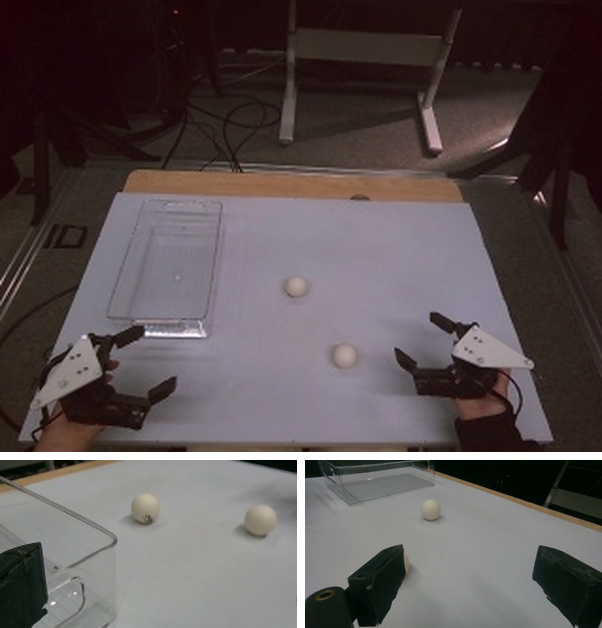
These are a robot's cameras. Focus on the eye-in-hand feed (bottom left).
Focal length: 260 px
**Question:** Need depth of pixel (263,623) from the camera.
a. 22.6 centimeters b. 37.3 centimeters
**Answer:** a

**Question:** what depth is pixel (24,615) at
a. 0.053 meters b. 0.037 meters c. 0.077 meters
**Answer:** c

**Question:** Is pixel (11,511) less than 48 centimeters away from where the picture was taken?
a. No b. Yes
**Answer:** b

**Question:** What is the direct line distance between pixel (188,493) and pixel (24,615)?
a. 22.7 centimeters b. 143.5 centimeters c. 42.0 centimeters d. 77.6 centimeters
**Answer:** c

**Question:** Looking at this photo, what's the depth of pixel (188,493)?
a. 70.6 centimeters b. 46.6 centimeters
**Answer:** b

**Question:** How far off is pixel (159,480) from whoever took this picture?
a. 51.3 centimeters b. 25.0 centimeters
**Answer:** a

